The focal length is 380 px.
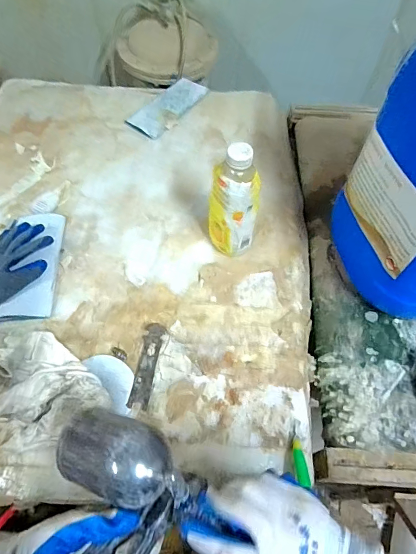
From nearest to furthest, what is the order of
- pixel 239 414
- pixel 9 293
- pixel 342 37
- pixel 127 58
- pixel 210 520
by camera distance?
pixel 210 520, pixel 239 414, pixel 9 293, pixel 127 58, pixel 342 37

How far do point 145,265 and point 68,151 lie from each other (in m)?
0.39

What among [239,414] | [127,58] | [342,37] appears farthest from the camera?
[342,37]

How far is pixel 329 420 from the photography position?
61.3 centimetres

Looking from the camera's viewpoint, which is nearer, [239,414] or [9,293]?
[239,414]

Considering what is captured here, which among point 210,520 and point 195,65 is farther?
point 195,65

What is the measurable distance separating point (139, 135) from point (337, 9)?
2.752 feet

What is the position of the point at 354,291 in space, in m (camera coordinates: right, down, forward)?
(0.277, 0.027, 0.712)

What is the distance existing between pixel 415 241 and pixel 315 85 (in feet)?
3.56

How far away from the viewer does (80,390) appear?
1.837 feet

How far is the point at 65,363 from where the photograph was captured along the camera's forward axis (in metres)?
0.58

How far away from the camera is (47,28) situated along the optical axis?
139.1 cm

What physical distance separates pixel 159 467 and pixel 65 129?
85.9 centimetres

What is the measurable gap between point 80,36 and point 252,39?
63.2 cm

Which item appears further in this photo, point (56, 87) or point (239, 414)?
point (56, 87)

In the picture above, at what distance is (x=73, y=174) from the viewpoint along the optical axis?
85.3 cm

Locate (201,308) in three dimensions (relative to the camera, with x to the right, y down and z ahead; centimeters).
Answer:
(-1.2, 5.6, 67.1)

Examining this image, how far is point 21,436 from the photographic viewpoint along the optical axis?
53.2cm

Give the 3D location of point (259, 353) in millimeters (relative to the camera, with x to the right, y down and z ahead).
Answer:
(87, 129, 635)

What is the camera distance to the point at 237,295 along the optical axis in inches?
27.05

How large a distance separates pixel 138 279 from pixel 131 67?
76.1 centimetres

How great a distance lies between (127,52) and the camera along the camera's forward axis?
1.14m

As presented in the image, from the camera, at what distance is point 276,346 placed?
0.64 meters
